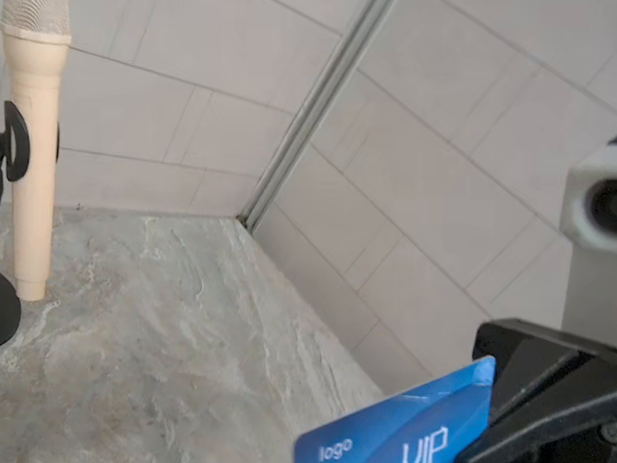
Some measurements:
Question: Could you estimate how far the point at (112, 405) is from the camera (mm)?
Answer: 473

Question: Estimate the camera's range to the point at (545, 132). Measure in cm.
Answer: 78.0

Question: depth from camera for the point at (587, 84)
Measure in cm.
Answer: 75.7

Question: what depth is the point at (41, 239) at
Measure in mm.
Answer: 398

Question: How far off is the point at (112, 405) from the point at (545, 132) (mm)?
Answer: 641

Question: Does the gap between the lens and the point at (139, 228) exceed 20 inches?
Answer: Yes.

